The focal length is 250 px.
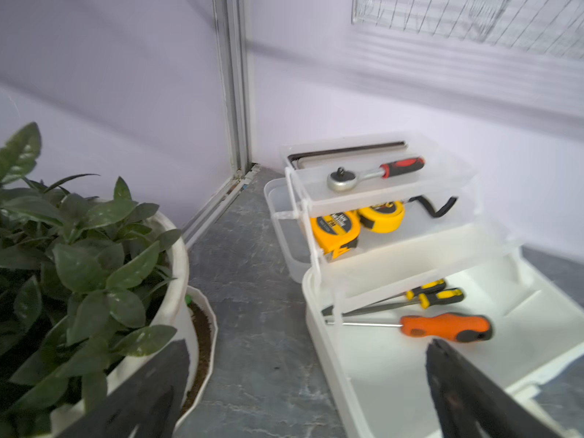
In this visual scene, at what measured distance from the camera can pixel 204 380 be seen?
246mm

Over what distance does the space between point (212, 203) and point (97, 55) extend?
0.240 metres

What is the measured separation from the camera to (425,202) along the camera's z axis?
33.7 centimetres

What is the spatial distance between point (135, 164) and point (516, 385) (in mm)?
445

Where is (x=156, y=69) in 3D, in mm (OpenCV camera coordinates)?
(-175, -181, 322)

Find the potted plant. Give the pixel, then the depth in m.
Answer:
(61, 265), 0.108 m

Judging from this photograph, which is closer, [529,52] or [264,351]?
[264,351]

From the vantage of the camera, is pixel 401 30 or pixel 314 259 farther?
pixel 401 30

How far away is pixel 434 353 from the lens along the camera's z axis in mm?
90

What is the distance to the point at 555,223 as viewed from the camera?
0.400 meters

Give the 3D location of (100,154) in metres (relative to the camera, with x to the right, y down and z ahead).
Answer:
(-0.212, -0.068, 0.280)

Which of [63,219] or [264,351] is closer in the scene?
[63,219]

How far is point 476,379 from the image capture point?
70 millimetres

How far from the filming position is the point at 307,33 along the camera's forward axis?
1.214 feet

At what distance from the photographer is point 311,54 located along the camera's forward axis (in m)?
0.385

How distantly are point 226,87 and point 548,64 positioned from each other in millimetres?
468

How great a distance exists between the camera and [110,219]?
13.8 cm

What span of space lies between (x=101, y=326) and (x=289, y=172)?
8.47 inches
